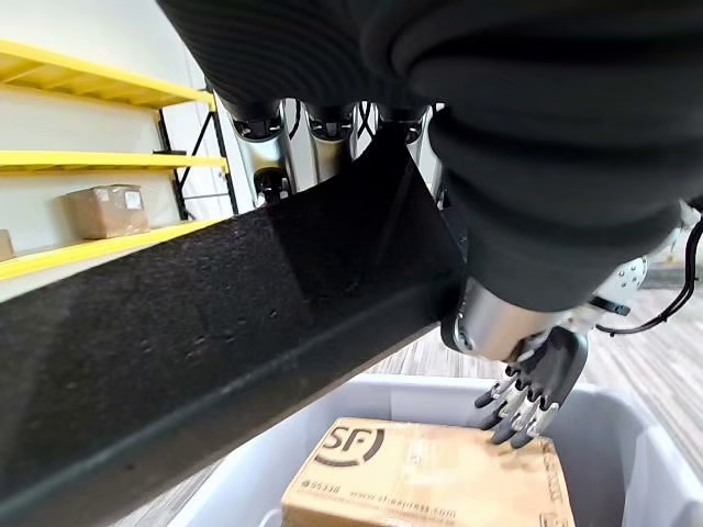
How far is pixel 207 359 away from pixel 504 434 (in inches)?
16.23

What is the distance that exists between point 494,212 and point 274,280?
6.4 cm

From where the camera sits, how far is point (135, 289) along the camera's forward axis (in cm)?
10.3

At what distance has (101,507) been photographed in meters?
0.086

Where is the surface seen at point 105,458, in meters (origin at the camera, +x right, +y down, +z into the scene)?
(-0.060, 0.042, 0.082)

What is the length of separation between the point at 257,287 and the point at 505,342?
0.236ft

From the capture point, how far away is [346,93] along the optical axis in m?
0.087

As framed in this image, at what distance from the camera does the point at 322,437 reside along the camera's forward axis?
47.0cm

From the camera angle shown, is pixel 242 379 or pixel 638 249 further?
pixel 242 379

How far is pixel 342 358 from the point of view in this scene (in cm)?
9.7

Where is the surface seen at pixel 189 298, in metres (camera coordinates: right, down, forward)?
(-0.049, 0.004, 0.100)

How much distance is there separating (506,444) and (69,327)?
0.451 m

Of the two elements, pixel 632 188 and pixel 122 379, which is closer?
pixel 632 188

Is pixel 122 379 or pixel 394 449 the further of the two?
pixel 394 449

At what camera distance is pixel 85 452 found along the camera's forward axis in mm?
82

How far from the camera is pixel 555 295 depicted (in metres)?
0.075

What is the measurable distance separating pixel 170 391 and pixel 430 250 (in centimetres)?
8.1

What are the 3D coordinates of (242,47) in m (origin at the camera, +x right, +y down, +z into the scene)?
(-0.025, -0.051, 0.073)

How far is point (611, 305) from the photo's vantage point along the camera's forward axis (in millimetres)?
350

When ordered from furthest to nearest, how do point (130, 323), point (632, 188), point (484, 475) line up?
point (484, 475) > point (130, 323) > point (632, 188)

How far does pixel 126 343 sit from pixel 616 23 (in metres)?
0.119

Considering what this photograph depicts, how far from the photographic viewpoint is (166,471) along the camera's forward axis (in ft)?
0.293

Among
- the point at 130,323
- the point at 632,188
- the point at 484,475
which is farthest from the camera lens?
the point at 484,475
